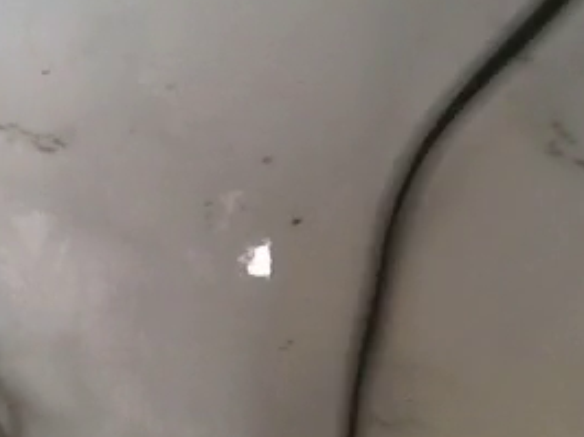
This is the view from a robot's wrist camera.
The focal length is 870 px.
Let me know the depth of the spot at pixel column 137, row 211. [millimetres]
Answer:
Approx. 86 millimetres
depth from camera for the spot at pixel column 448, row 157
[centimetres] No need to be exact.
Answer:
Approx. 7 centimetres
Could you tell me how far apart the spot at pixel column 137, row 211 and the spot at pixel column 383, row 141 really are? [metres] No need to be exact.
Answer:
Approx. 0.03 metres
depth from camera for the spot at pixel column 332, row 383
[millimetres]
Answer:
Approx. 85 millimetres
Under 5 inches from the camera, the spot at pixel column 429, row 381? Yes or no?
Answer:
Yes
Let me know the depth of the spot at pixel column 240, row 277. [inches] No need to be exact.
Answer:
Approx. 3 inches
